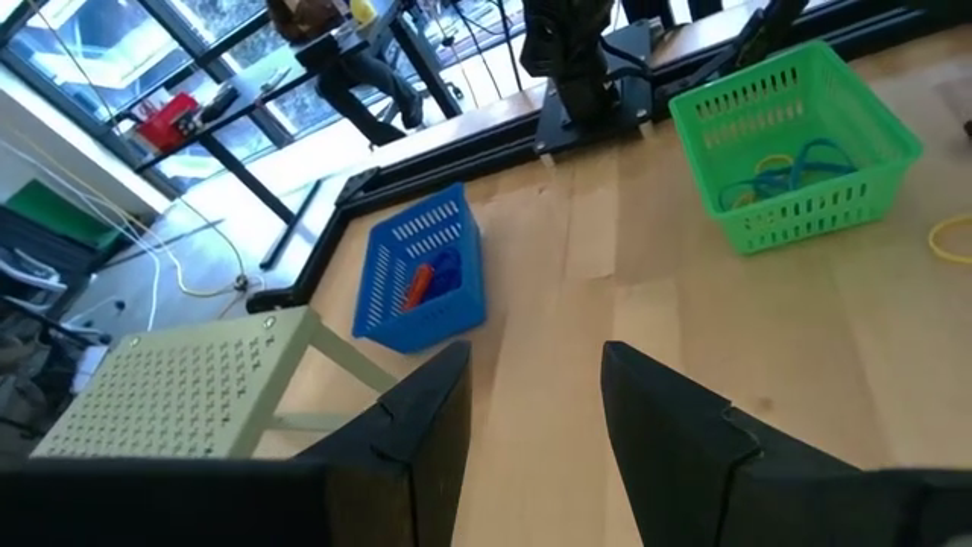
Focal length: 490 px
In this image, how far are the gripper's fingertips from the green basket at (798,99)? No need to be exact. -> Straight-line range from the fingertips to the green basket at (798,99): 400 millimetres.
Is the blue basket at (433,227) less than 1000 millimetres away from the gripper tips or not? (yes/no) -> Yes.
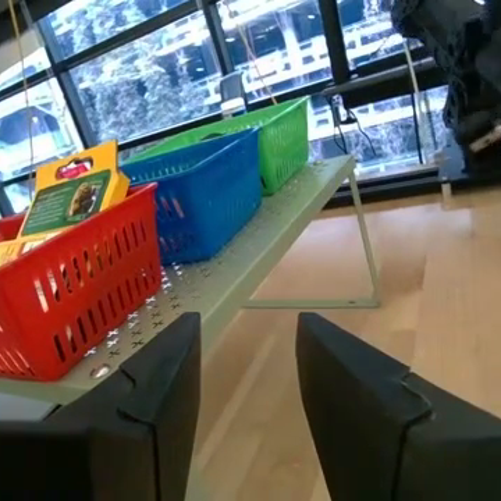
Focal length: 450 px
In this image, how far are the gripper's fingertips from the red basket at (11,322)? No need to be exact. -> Straight-line range from the fingertips to the red basket at (11,322): 110 millimetres.
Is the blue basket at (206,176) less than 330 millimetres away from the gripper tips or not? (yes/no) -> Yes.
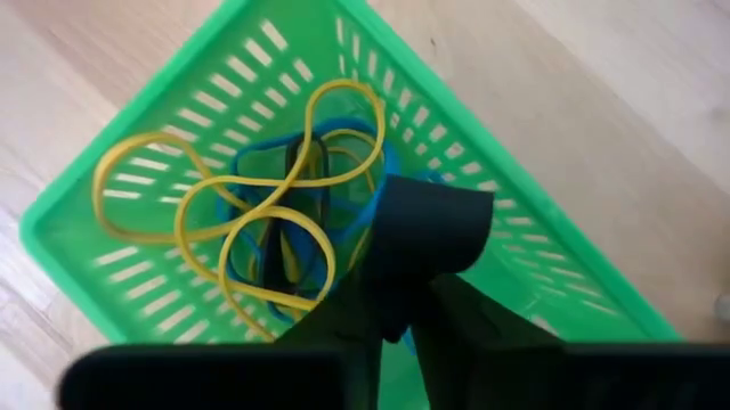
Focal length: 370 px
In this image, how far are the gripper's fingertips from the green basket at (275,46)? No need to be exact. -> Straight-line range from the fingertips to the green basket at (275,46): 77 millimetres.
